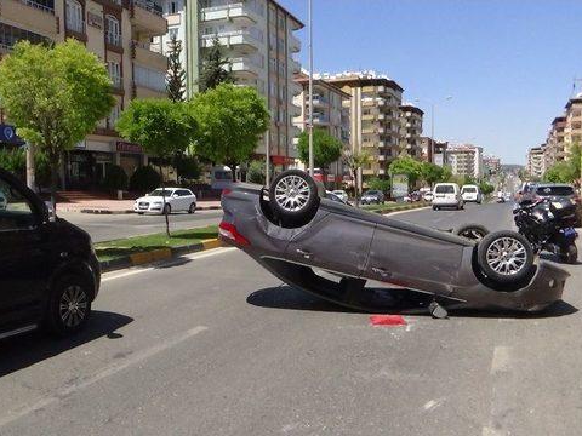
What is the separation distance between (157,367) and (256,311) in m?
2.48

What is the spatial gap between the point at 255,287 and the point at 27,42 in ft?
29.0

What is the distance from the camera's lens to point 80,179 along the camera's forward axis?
4619 centimetres

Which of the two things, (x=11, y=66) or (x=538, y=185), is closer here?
(x=11, y=66)

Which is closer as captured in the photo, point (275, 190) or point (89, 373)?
point (89, 373)

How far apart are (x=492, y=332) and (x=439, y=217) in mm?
26014

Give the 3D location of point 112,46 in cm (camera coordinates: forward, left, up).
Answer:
(4965, 1356, 1301)

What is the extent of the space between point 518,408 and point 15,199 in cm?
467

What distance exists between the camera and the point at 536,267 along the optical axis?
7.63m

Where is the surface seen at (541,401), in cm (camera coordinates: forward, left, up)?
(476, -177, -130)

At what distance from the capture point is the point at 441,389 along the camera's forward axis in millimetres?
5031

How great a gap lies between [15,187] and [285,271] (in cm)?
331

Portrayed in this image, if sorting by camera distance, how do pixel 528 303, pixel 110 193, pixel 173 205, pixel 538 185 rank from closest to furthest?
pixel 528 303 → pixel 538 185 → pixel 173 205 → pixel 110 193

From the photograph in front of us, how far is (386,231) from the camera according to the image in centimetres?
754

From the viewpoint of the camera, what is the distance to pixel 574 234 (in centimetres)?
1231

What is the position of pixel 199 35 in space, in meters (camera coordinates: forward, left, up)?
(71.84, 10.00, 19.92)

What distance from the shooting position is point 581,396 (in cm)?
486

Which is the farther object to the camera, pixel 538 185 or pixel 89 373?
pixel 538 185

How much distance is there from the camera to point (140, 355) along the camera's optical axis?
235 inches

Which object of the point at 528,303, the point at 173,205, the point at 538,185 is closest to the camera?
the point at 528,303

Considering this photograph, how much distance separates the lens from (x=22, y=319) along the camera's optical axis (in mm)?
5906

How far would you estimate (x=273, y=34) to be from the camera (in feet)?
254

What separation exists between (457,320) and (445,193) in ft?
124
